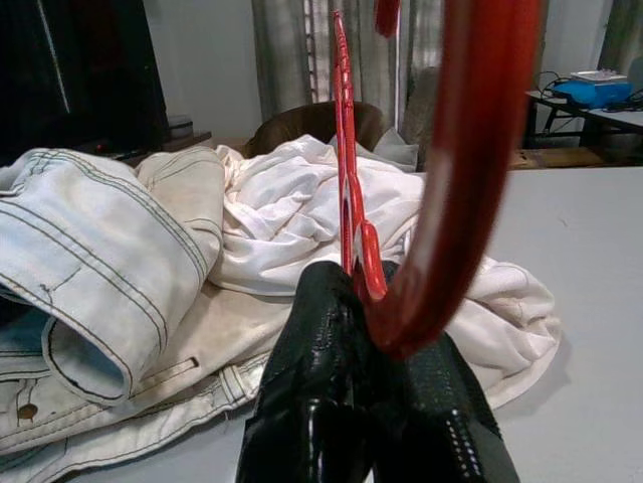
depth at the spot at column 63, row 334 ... 228 mm.
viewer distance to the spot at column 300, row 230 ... 326 mm.
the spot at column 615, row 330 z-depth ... 293 mm.
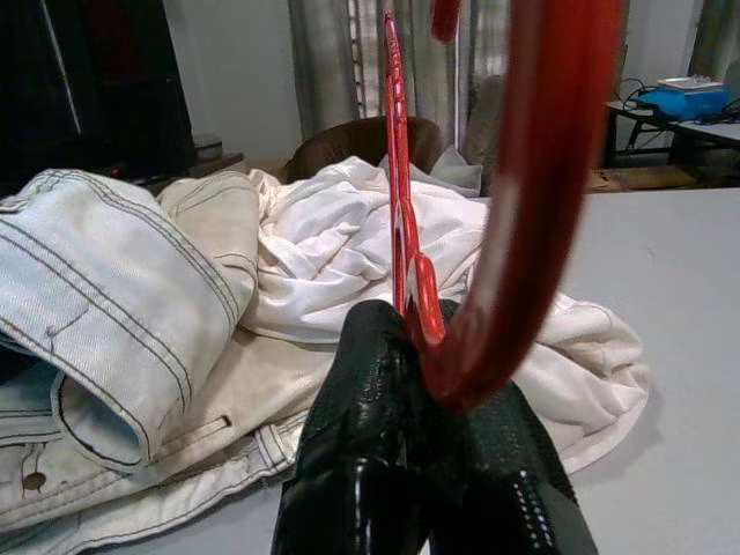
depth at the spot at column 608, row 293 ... 412 mm.
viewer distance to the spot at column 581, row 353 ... 288 mm.
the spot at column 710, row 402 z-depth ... 273 mm.
